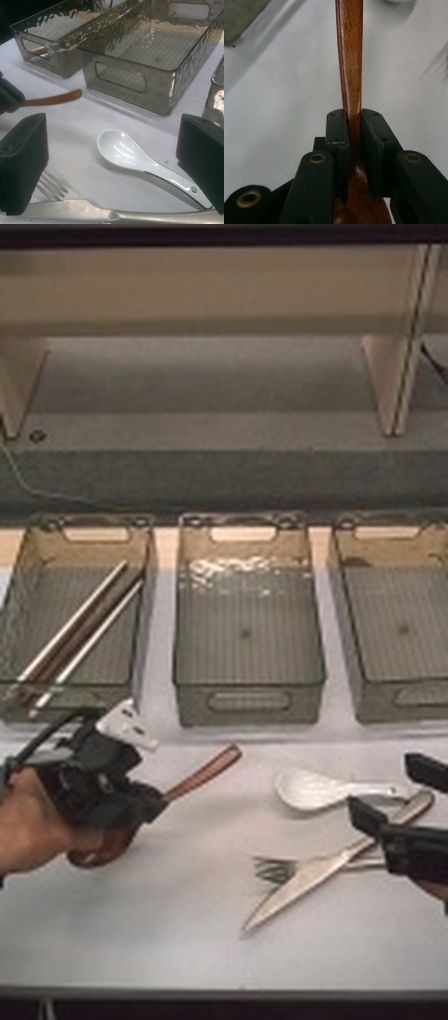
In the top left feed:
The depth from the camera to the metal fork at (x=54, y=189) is 8.9 inches.
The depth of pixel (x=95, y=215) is 7.7 inches.
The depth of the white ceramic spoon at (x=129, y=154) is 9.4 inches.
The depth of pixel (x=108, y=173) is 9.4 inches.
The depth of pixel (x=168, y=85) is 9.9 inches.
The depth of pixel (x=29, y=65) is 16.8 inches.
